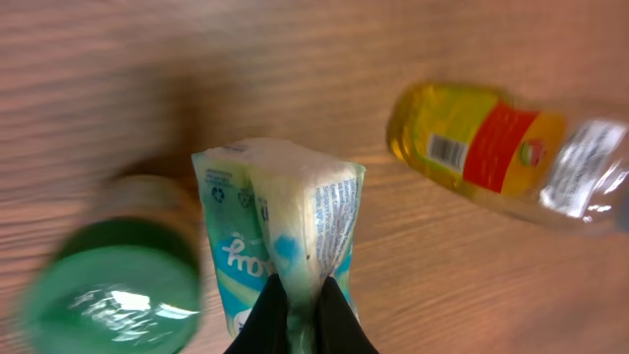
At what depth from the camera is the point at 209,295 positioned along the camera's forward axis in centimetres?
23.4

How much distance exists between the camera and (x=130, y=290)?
11.9 centimetres

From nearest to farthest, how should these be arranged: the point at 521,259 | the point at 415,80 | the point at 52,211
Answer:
the point at 52,211 < the point at 415,80 < the point at 521,259

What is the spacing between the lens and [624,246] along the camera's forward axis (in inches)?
15.86

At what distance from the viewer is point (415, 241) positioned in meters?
0.281

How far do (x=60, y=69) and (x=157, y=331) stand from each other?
13.8 centimetres

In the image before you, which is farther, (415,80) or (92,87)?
(415,80)

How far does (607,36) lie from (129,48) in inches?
14.56

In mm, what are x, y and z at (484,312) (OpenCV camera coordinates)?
(191, 152, 351)

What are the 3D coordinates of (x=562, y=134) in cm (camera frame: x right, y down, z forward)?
(11.9, -2.0, 15.0)

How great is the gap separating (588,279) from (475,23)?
1.245 ft

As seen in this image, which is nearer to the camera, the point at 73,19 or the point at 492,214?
the point at 73,19

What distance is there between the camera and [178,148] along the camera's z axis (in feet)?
0.628

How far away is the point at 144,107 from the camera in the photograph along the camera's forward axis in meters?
0.178

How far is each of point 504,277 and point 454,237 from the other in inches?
4.10

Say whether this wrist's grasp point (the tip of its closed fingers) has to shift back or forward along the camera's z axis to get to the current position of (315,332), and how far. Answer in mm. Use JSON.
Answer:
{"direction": "back", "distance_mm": 17}

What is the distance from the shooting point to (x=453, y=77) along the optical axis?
0.236 m

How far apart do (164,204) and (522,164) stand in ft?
0.592

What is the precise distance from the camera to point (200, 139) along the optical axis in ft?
0.635

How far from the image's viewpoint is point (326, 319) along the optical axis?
0.068 meters

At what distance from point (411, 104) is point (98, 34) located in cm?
19.1

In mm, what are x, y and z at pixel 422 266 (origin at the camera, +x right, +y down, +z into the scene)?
(102, 85, 295)

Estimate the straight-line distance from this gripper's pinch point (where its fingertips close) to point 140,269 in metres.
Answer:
0.069

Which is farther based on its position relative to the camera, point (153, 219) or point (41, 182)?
point (41, 182)

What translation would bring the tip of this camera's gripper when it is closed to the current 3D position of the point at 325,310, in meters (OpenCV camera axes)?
(0.003, -0.004, -0.023)

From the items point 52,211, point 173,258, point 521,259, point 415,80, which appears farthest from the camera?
point 521,259

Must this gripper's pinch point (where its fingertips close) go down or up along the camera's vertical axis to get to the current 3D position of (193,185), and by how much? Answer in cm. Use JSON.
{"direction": "up", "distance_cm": 2.9}
